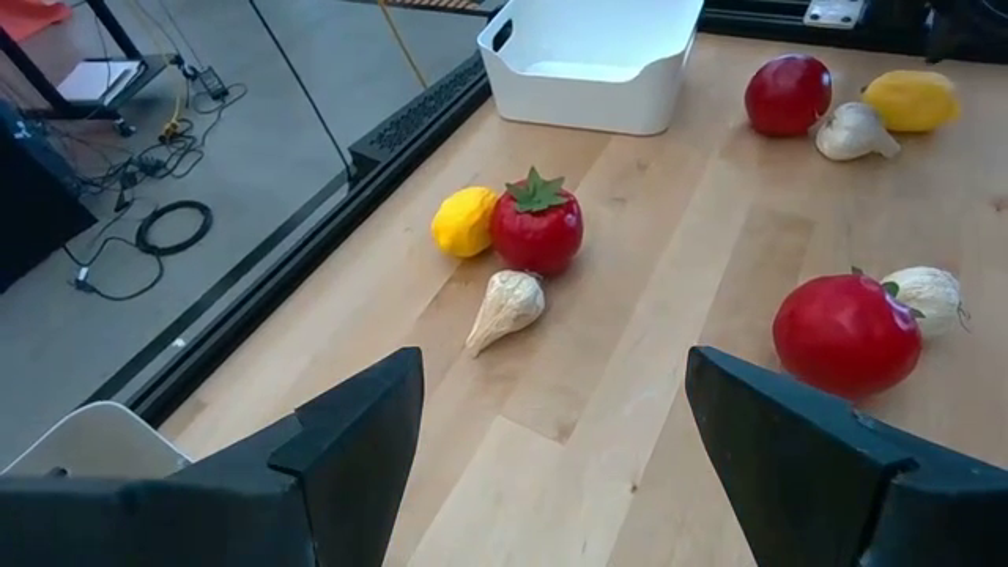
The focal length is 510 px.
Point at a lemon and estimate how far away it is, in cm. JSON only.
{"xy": [911, 95], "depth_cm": 42.0}
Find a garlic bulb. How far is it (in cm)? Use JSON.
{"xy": [512, 306], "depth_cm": 33.8}
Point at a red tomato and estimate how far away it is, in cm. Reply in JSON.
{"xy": [844, 329], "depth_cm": 26.5}
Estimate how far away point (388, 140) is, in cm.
102.9
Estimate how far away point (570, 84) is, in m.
0.474
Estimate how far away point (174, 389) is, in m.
0.352
